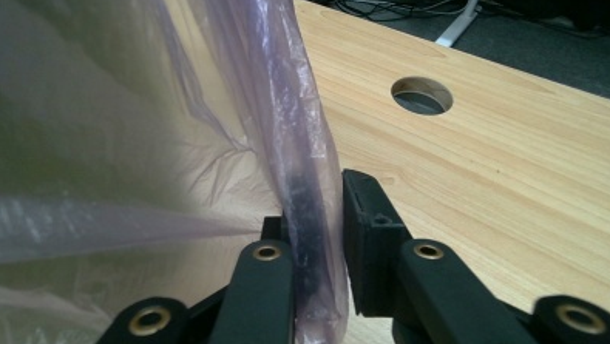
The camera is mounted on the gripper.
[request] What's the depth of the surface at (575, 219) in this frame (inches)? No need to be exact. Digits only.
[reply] 8
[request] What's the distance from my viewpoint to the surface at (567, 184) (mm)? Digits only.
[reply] 221
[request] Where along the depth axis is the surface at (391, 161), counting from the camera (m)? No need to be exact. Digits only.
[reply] 0.23
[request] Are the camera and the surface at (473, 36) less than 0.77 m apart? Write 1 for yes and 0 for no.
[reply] 0
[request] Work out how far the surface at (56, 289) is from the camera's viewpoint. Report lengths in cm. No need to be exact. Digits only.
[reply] 16
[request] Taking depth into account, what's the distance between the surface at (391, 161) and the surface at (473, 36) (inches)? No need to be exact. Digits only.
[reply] 64
